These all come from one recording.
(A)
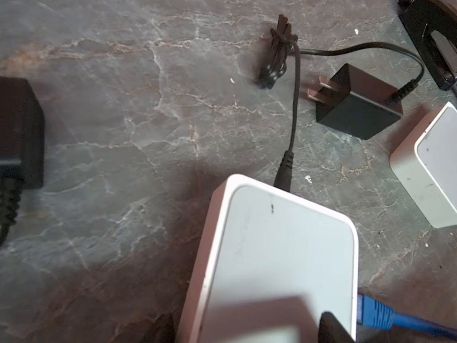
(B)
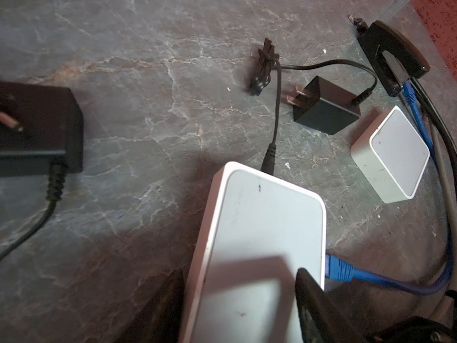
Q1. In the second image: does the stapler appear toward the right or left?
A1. Right

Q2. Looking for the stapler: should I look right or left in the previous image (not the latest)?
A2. Right

